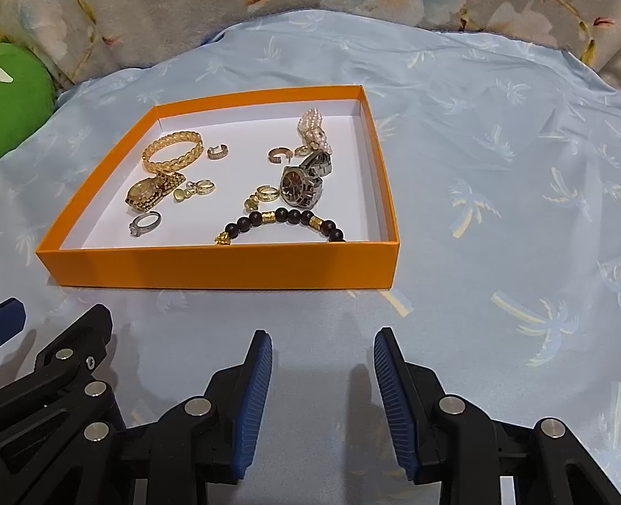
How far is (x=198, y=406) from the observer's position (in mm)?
76

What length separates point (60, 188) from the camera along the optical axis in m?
0.27

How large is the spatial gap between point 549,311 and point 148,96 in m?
0.47

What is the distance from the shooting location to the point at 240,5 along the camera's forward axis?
0.40 metres

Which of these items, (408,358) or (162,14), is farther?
(162,14)

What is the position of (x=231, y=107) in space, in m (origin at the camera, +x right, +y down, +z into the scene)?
(-0.075, -0.136, 0.302)

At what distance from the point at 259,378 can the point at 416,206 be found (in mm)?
154

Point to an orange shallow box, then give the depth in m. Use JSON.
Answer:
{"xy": [219, 266], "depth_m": 0.158}

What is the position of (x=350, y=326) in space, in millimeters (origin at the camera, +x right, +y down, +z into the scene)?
(18, 33, 153)

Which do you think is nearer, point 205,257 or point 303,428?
point 303,428

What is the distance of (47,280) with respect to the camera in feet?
0.61

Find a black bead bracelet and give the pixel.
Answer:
[291,217]

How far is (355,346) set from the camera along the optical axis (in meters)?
0.15

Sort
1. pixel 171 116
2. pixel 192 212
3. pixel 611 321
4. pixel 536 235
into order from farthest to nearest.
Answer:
pixel 171 116
pixel 192 212
pixel 536 235
pixel 611 321

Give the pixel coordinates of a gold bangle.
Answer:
[172,150]

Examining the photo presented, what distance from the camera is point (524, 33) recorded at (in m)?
0.38

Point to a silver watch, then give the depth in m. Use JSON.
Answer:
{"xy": [302, 185], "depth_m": 0.206}

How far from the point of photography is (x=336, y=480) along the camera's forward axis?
0.346ft

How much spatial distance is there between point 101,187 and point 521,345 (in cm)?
28.8

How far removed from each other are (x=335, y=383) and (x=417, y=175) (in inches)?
6.30

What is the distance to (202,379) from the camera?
138 millimetres
